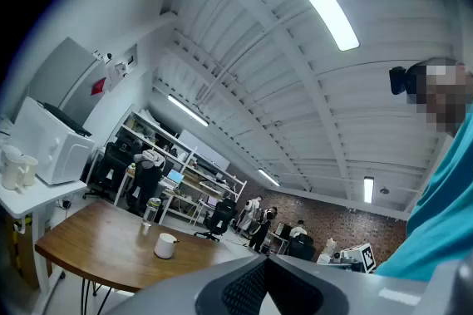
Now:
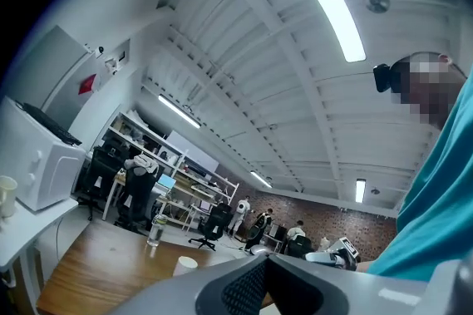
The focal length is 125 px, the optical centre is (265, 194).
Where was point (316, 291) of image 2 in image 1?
on the gripper
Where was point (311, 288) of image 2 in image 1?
on the gripper
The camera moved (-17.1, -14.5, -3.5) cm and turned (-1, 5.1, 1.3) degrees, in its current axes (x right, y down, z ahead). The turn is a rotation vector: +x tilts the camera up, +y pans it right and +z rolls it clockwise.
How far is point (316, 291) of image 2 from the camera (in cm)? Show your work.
Match in image 1: it moves with the camera, so can't triangulate
Depth ≈ 5.8 cm
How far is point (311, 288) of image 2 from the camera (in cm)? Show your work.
Match in image 1: it moves with the camera, so can't triangulate
Depth ≈ 6.1 cm
